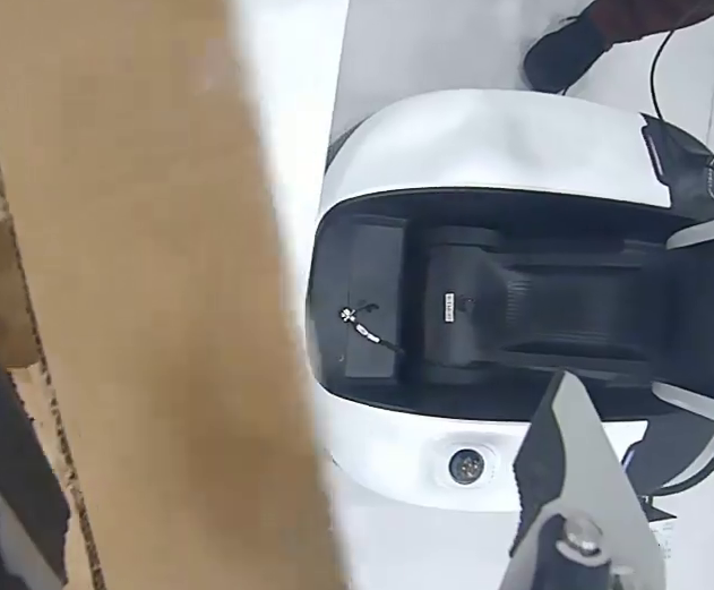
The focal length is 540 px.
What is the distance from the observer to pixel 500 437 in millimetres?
705

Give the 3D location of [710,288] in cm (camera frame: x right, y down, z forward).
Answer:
(42.9, -0.7, 71.4)

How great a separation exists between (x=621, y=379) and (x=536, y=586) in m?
0.750

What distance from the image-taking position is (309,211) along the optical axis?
14.76 inches

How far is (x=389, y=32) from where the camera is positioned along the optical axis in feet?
3.581

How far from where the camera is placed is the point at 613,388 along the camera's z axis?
774 mm

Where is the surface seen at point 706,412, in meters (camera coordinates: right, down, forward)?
(0.382, 0.129, 0.626)

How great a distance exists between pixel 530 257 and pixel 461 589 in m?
0.720

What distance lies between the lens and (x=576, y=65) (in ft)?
3.759

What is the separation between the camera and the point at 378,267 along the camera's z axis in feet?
2.663

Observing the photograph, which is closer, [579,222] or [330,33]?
[330,33]

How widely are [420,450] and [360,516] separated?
412 mm

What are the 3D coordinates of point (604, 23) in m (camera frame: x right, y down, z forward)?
(0.460, -0.506, 1.115)

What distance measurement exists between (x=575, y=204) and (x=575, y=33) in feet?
1.754

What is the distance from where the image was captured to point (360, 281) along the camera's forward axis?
0.802 m

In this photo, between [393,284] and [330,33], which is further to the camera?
[393,284]

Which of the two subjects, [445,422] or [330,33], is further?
[445,422]

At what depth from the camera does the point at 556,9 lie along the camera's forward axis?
119.9 cm

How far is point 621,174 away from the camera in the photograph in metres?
0.806

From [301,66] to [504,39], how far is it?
0.923 m

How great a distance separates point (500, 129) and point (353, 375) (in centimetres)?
38.2
